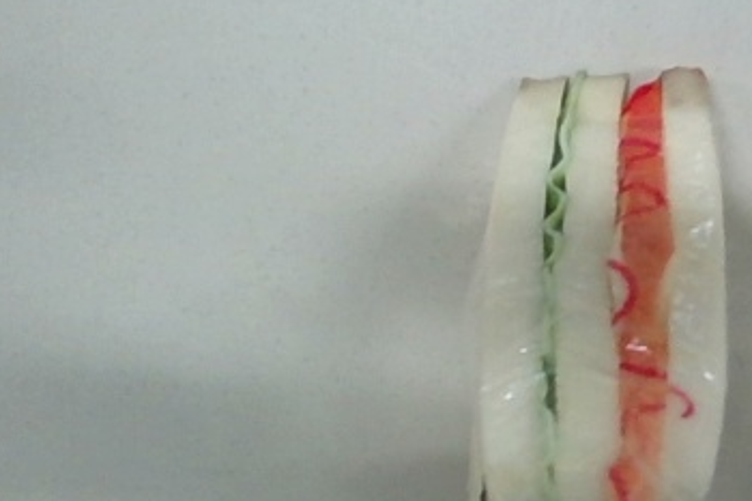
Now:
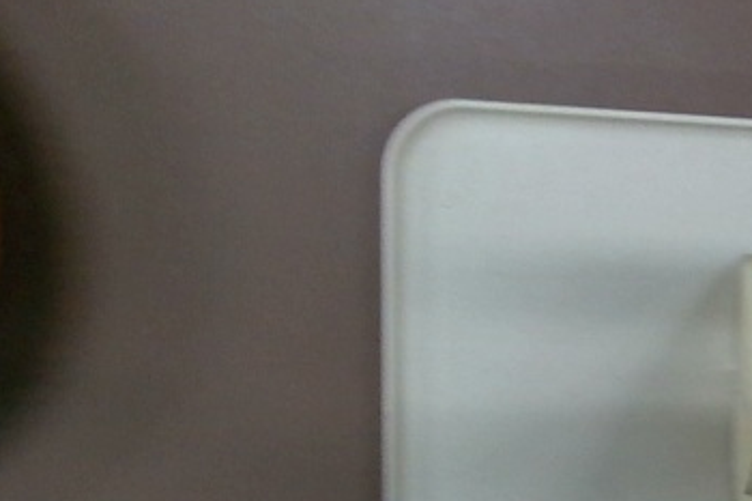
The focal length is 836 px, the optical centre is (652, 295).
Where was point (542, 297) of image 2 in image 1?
[135, 125]
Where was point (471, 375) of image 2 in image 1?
[3, 261]
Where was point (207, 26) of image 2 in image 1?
out of view
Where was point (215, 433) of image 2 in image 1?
out of view
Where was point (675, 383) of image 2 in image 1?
[391, 311]
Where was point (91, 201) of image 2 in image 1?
out of view
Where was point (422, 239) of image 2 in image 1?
out of view
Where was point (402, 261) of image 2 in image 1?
out of view
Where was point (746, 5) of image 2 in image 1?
out of view
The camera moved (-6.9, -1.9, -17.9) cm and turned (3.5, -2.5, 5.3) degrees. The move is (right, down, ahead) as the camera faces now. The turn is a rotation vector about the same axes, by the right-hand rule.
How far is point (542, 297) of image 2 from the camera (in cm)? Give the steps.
Match in image 1: (135, 125)
Lens distortion: small
Corrected for the turn = (135, 125) rotated by (-3.5, 2.5, -5.3) degrees = (178, 226)
Disparity in x = 178 - 542 = -364 px
Pixels from centre = 178 - 652 = -474 px
Depth = (focal length * move right - pixels from centre * move ahead) / disparity = (836 * (-6.9) - (-474) * (-17.9)) / (-364) = (-5768.4 - 8484.6) / (-364) = -14253 / (-364) = 39.2 cm
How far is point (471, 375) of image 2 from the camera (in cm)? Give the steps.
Match in image 1: (3, 261)
Lens distortion: small
Corrected for the turn = (3, 261) rotated by (-3.5, 2.5, -5.3) degrees = (61, 369)
Disparity in x = 61 - 471 = -410 px
Pixels from centre = 61 - 652 = -591 px
Depth = (focal length * move right - pixels from centre * move ahead) / disparity = (836 * (-6.9) - (-591) * (-17.9)) / (-410) = (-5768.4 - 10578.9) / (-410) = -16347.3 / (-410) = 39.9 cm
